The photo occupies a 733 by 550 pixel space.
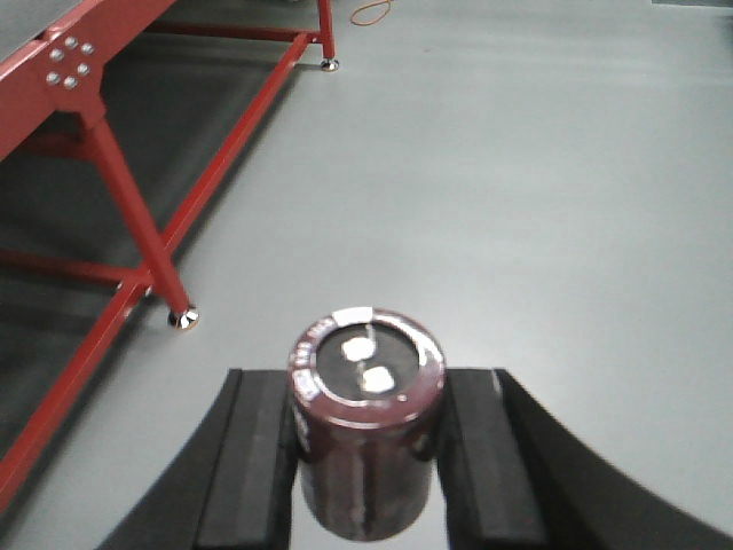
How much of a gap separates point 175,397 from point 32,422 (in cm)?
28.7

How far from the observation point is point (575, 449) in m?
0.103

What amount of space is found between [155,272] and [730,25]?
2391 millimetres

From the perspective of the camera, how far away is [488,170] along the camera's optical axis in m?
1.796

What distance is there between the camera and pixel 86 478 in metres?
1.209

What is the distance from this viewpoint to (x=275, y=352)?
139.0 centimetres

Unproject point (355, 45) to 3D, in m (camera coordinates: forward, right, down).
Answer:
(2.382, -0.044, -0.885)

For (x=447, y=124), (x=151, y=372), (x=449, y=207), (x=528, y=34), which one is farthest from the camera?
(x=528, y=34)

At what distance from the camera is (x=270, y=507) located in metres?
0.094

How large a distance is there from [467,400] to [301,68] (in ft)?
7.581

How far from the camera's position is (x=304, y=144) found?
1944 mm

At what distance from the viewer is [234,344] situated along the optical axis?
4.635 feet

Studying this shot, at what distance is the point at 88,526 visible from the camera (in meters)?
1.143

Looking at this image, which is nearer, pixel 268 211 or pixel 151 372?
pixel 151 372

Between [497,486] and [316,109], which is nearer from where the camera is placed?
[497,486]

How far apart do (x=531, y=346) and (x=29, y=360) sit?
1.227m

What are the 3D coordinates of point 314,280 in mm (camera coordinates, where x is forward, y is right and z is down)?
(1535, -140, 64)

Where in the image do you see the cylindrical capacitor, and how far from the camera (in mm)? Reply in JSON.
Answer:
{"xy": [368, 397], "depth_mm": 120}
